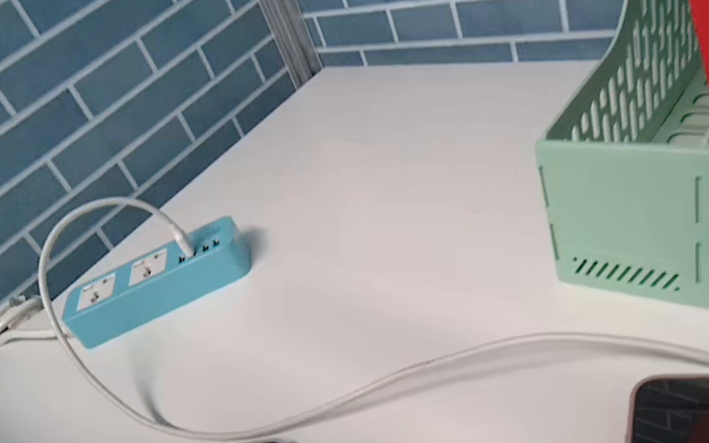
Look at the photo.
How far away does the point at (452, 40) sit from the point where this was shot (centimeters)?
71.6 cm or so.
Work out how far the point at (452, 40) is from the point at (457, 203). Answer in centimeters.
I'd say 28.0 cm.
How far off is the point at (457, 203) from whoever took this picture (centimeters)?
Roughly 48.9 cm.
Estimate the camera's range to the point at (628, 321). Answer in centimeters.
Approximately 33.7 cm.
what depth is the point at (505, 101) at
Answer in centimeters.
Around 58.4 cm.
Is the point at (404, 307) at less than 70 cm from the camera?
Yes.
